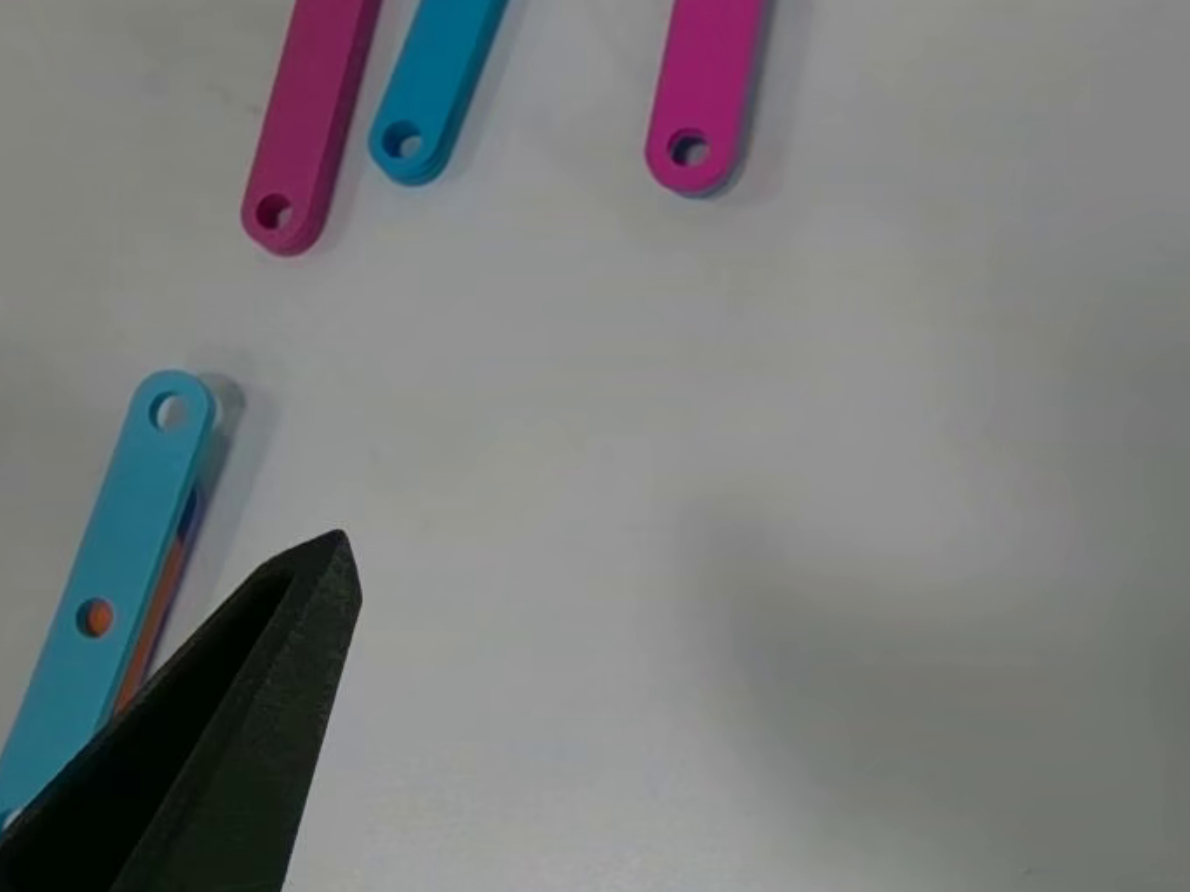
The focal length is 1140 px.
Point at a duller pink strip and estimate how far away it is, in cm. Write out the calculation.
Position in the image: (718, 20)
Edges: (661, 67), (753, 82)
Span in the image = sqrt((753 - 661)**2 + (82 - 67)**2) = 93 px
True span ~ 2.1 cm
Depth = focal length * true span / span in the image = 1140 * 2.1 / 93 = 25.7 cm
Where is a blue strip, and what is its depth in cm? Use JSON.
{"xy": [145, 499], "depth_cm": 25.8}
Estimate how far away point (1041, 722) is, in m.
0.234
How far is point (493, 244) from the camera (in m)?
0.268
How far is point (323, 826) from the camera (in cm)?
25.2
